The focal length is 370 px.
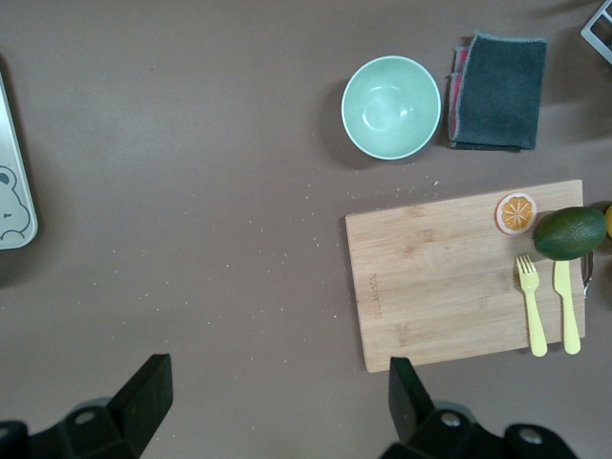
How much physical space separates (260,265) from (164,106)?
0.818 feet

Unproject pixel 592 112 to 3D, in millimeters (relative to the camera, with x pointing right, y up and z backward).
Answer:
(386, 162, -498)

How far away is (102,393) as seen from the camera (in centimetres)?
56.0

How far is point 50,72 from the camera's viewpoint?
0.476 meters

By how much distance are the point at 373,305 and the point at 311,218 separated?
15.3 cm

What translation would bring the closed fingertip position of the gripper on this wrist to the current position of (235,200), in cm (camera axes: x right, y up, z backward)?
(-8.9, 10.2, -34.7)

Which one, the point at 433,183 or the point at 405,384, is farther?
the point at 433,183

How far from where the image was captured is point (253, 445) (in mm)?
581

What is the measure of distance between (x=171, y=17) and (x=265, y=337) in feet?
1.479

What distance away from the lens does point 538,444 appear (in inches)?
3.61

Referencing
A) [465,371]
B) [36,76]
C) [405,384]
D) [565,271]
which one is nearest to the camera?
[405,384]

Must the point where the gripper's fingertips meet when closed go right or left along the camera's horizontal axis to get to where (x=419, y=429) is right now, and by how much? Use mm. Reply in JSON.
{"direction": "right", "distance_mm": 42}

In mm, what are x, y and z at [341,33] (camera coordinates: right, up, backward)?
(43, 255, -475)

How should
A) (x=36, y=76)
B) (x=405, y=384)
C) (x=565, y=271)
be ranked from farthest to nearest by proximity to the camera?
1. (x=565, y=271)
2. (x=36, y=76)
3. (x=405, y=384)

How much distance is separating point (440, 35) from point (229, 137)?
306mm

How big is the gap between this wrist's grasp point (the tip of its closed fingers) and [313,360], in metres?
0.416

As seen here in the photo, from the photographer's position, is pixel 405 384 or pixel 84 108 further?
pixel 84 108

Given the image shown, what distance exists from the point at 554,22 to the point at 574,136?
0.151m

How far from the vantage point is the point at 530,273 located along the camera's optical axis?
0.513 metres

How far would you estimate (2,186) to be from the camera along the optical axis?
0.497 m

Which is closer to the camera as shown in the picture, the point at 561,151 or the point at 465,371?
the point at 561,151

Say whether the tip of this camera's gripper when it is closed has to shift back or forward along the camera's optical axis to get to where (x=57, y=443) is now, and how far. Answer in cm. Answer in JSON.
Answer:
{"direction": "back", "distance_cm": 6.7}

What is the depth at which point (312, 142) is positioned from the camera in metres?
0.499

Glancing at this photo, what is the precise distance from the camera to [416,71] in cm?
43.8

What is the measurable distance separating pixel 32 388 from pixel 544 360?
78.2cm

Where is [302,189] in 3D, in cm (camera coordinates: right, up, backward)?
(-0.8, 5.7, -51.0)

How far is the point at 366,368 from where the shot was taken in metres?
0.560
